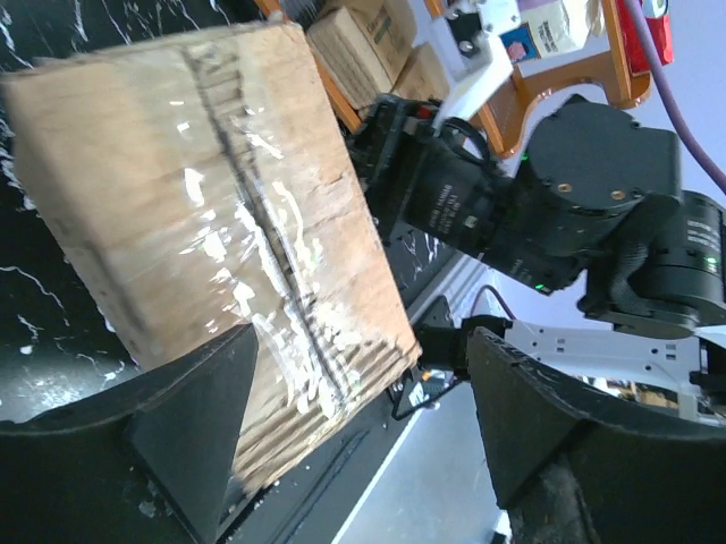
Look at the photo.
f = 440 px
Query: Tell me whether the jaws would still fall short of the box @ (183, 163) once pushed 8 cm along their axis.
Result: no
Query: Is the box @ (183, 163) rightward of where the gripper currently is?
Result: no
